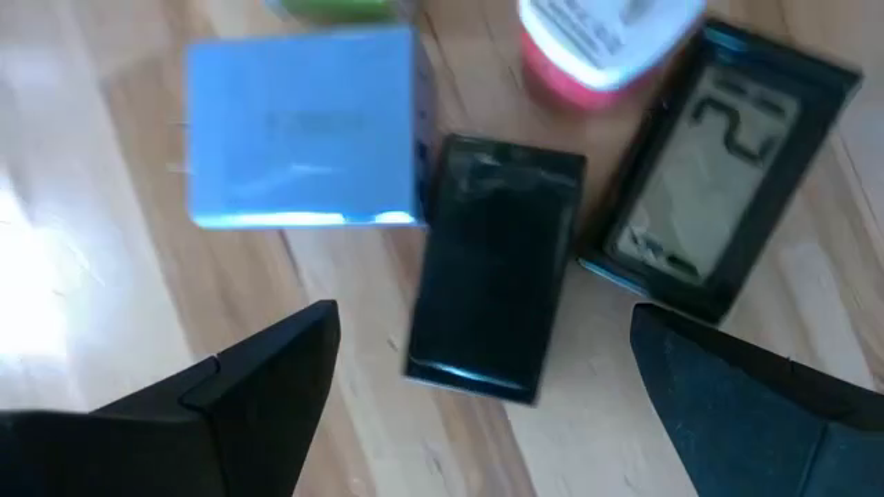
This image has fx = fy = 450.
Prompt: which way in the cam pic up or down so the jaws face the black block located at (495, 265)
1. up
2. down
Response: 1

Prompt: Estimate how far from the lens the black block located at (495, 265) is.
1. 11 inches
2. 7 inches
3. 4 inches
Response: 3

